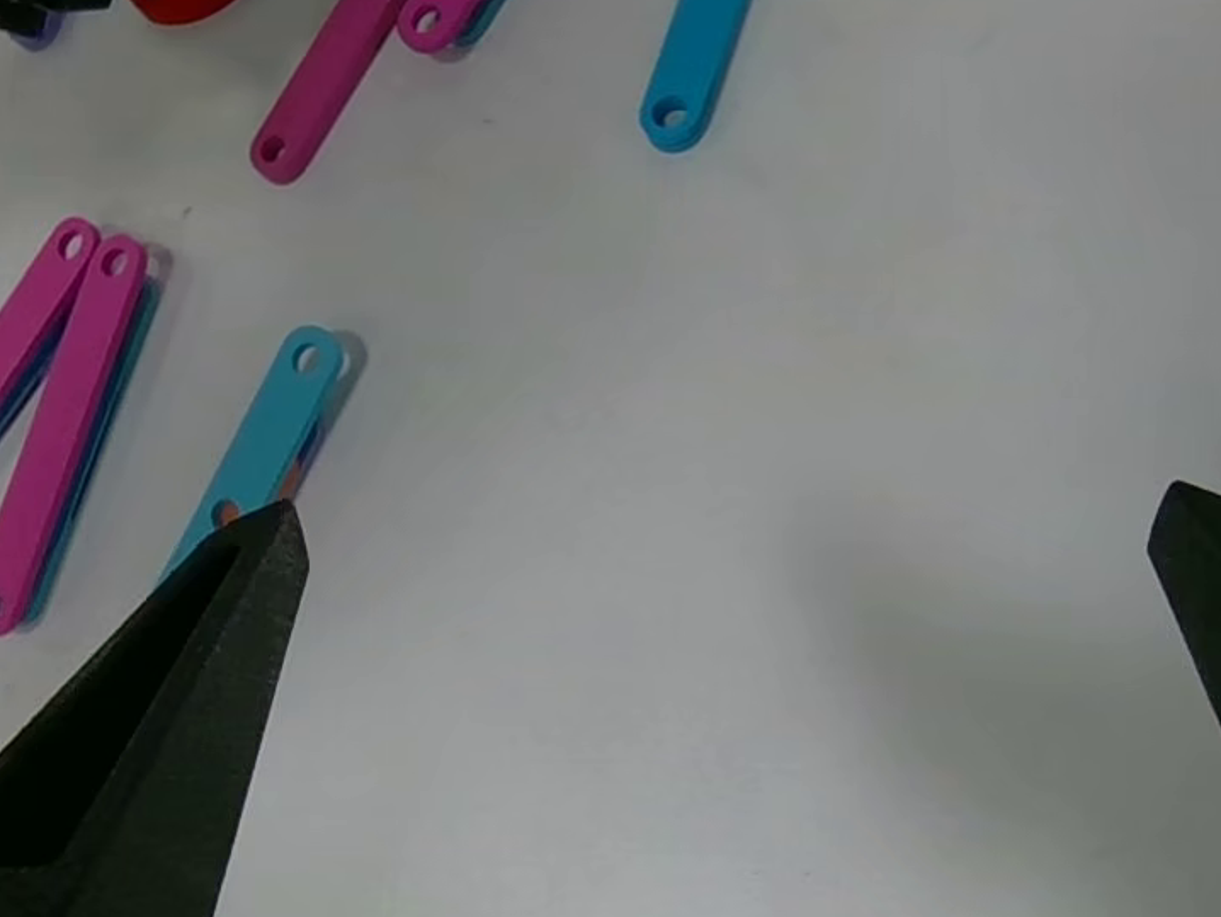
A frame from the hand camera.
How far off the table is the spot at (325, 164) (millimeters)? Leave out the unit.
0
